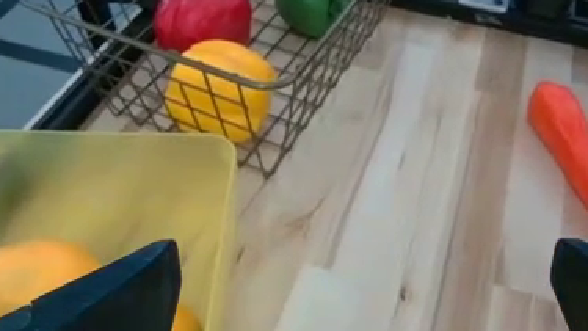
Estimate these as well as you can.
Prompt: Should I advise someone starting from the orange carrot to search to the right in the image for the red pepper located at (206, 10)?
Response: no

Prompt: A list of the two items meant to run from right to left was accidentally written left to right. Which item heads that mistaken list, the orange carrot or the red pepper located at (206, 10)?
Response: the red pepper

Prompt: A scanner reads this picture one horizontal line at a time, beginning with the top line. Which of the red pepper located at (206, 10) or the orange carrot does it reach first?
Response: the red pepper

Prompt: If the image is read out row by row starting from the top, is the red pepper located at (206, 10) reached after the orange carrot?
Response: no

